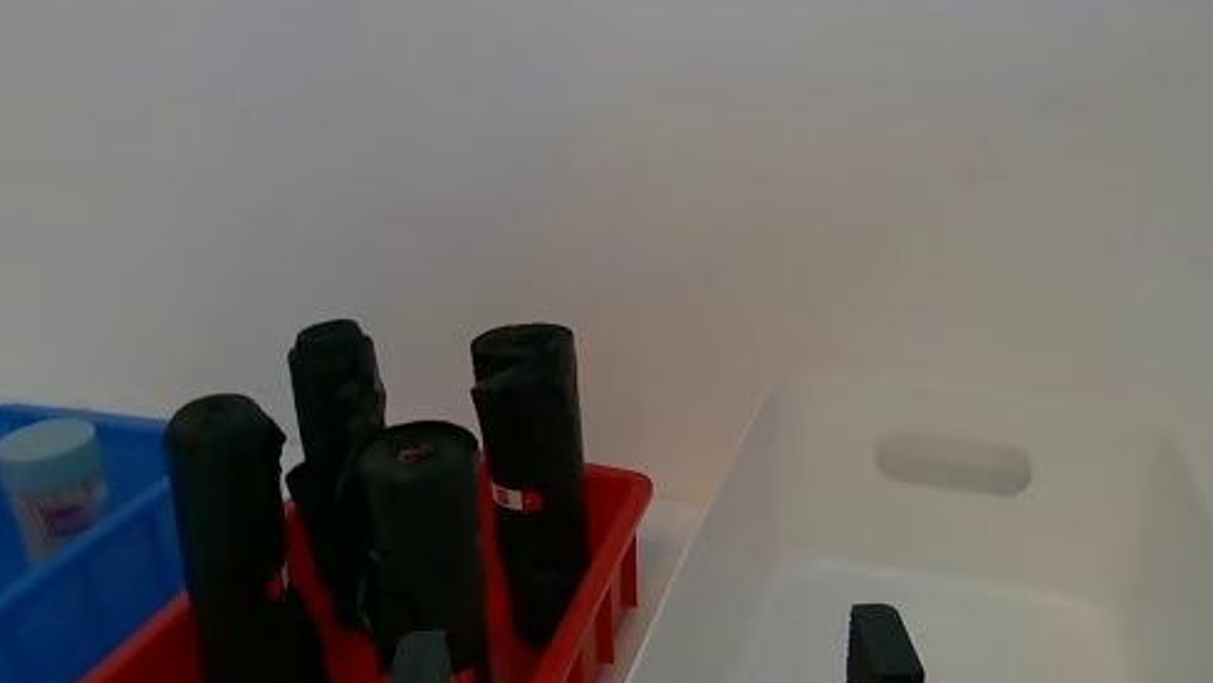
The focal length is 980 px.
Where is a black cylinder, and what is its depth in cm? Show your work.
Location: (419, 466)
Opposite edges: (380, 615), (484, 608)
Size in the image = sqrt((484 - 380)^2 + (615 - 608)^2) = 104 px
True size: about 3.7 cm
Distance from the camera = focal length * true size / size in the image = 980 * 3.7 / 104 = 34.9 cm
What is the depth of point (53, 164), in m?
0.669
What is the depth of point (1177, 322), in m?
0.501
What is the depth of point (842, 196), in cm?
52.7
